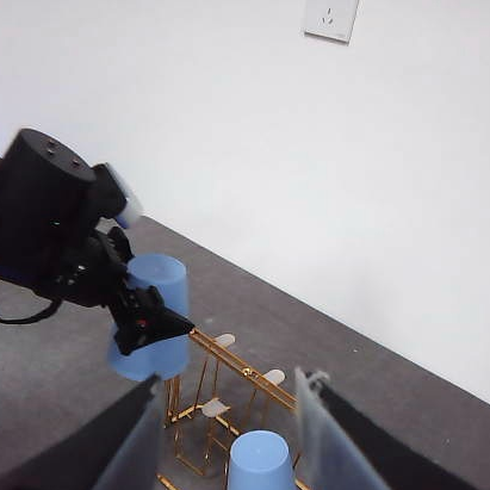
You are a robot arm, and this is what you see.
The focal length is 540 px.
<question>Could you tell me how far to the left or right the rack at column 209, row 410 is from the fingers? In mm, please. Roughly is fine.</question>
<answer>It comes to 32 millimeters to the left.</answer>
<question>Depth reading at the rack at column 209, row 410? In mm, please. Roughly is fine.</question>
<answer>I'd estimate 562 millimeters.</answer>
<question>Going by the picture from the wrist, should the gripper shift up or shift down to point at the rack at column 209, row 410?</question>
<answer>Shift down.</answer>
